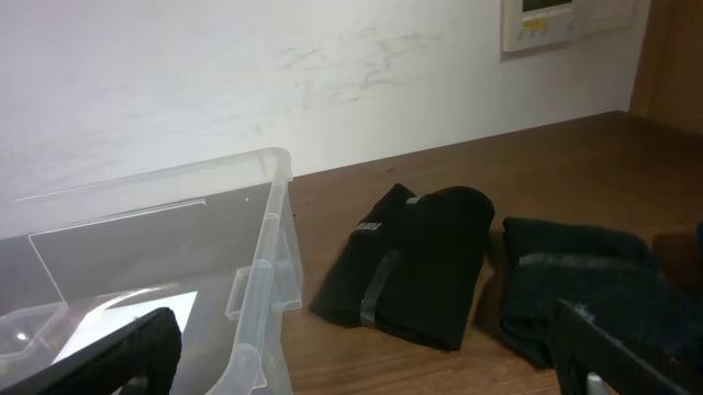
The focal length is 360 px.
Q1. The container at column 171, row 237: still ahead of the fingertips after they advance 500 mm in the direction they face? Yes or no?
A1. No

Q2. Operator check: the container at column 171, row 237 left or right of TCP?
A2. Left

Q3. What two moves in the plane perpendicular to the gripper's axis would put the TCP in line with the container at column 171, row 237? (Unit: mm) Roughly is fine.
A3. Left: 193 mm and down: 130 mm

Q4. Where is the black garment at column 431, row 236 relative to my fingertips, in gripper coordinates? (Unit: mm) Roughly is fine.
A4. Right: 77 mm, down: 103 mm and forward: 219 mm

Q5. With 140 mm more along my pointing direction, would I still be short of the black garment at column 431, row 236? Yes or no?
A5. Yes

